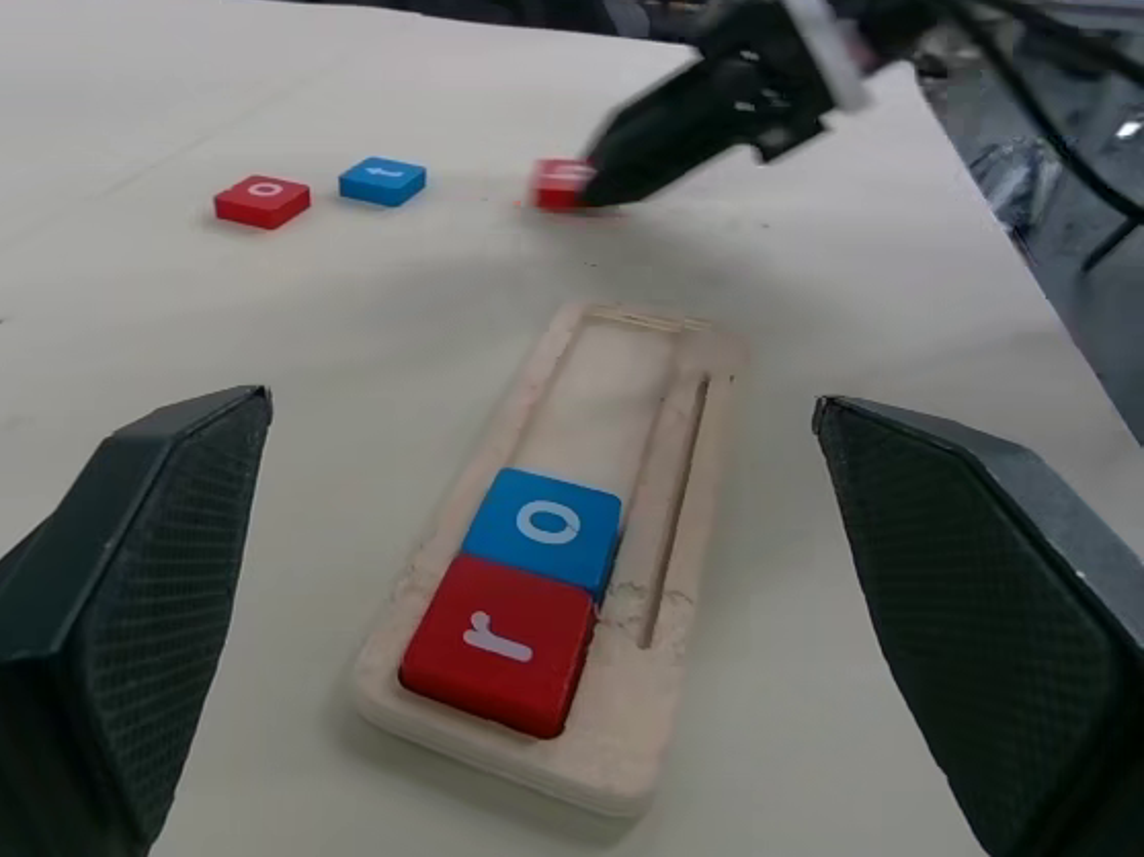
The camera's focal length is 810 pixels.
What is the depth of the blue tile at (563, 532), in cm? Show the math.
Real size ≈ 3.2 cm
Opposite edges: (483, 503), (613, 551)
Apparent size = √((613 − 483)² + (551 − 503)²) = 139 px
Depth = focal length × real size ÷ apparent size = 810 × 3.2 ÷ 139 = 18.6 cm
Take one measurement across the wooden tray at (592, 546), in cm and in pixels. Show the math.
Real size ≈ 6.5 cm
Opposite edges: (449, 495), (698, 584)
Apparent size = √((698 − 449)² + (584 − 495)²) = 264 px
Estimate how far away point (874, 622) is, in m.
0.091
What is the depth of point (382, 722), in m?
0.157
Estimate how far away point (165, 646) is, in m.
0.072
